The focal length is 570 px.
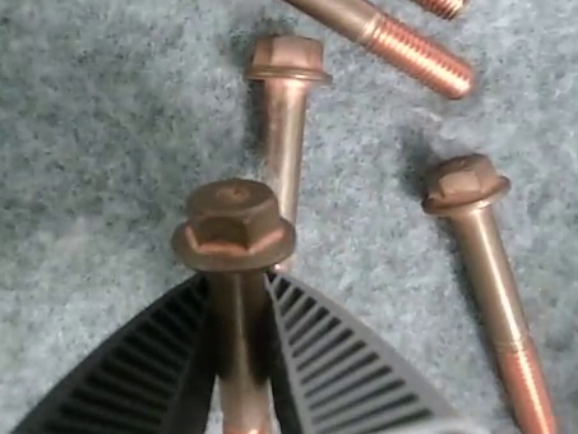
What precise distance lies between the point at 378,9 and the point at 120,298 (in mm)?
92

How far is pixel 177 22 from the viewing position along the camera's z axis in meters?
0.135

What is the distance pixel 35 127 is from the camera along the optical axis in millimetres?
133

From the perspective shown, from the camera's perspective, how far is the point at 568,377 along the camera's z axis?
0.155 m

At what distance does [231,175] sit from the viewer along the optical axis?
140 millimetres

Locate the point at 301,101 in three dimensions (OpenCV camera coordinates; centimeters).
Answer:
(0.3, -2.6, 12.9)

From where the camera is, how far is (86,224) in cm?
13.7

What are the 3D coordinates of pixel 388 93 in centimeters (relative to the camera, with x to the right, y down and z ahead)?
(2.5, -3.1, 14.3)

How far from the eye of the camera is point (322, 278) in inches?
5.71

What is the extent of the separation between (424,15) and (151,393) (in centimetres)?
10.8

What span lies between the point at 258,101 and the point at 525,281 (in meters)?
0.082

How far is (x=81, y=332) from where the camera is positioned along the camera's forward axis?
139 millimetres

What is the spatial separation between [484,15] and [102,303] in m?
0.118

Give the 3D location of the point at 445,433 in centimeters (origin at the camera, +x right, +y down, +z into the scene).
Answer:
(2.1, 2.8, 7.8)

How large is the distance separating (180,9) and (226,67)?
1.7 centimetres

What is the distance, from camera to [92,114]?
5.30 inches

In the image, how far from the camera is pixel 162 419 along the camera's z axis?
8.8 centimetres

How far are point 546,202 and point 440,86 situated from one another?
0.136 ft
